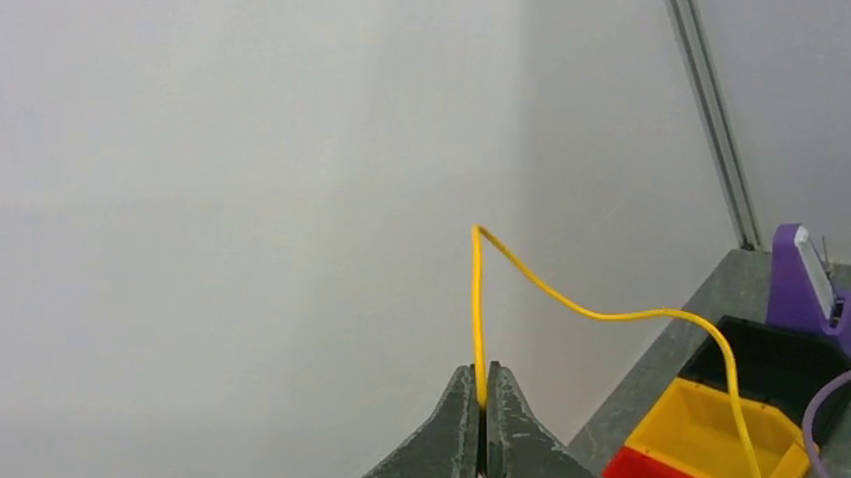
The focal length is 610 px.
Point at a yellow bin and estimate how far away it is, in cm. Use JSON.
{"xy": [687, 436], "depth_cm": 81.1}
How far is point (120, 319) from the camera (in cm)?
53.2
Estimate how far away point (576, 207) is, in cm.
82.8
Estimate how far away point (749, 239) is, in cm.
106.4
